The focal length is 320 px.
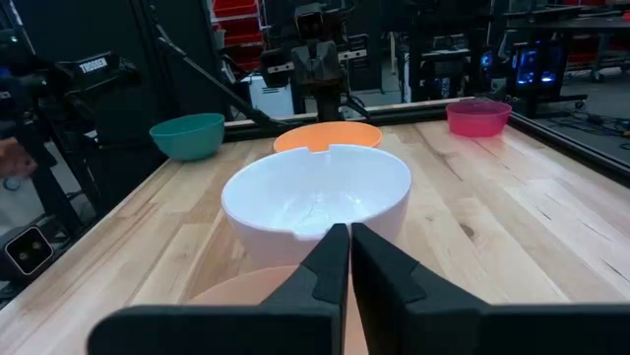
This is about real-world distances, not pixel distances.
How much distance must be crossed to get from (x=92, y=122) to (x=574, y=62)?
4955 mm

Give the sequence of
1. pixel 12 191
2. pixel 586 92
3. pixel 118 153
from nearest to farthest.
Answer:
pixel 118 153, pixel 12 191, pixel 586 92

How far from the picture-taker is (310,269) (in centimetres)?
7.1

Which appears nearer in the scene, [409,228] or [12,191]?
[409,228]

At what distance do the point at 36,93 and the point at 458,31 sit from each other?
245.4cm

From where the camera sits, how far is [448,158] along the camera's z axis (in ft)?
1.772

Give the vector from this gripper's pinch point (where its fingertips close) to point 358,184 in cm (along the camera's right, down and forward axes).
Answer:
(3.8, -1.3, 26.4)

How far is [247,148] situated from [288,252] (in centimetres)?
48.0

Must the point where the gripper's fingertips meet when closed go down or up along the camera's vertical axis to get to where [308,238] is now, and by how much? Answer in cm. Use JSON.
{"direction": "down", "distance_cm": 2.5}

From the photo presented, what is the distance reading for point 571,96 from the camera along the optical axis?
10.762 ft

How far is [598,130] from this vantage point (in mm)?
2741

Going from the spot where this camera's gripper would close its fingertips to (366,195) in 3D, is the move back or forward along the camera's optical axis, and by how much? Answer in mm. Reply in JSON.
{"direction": "forward", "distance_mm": 256}

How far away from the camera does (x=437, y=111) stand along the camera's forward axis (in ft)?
2.418

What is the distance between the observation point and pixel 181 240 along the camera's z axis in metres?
0.406

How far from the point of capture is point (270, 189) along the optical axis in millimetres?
367

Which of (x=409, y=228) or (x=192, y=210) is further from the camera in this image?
(x=192, y=210)

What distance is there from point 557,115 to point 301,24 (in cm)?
362.8

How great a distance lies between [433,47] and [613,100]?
2406 millimetres

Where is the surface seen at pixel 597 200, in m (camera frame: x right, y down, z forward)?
(0.342, 0.025, 0.386)

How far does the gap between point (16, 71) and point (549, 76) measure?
13.194 ft

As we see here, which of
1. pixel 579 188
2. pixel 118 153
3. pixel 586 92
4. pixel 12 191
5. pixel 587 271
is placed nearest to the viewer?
pixel 587 271

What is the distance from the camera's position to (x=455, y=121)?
0.632 meters

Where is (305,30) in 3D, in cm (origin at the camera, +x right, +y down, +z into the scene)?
(-1.9, -24.9, 52.9)

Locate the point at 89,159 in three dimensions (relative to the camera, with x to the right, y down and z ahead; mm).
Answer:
(-557, -50, 773)

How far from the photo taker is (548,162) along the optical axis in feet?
1.606

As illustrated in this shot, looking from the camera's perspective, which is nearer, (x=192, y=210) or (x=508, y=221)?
(x=508, y=221)

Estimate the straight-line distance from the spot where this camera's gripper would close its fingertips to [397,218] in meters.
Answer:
0.171
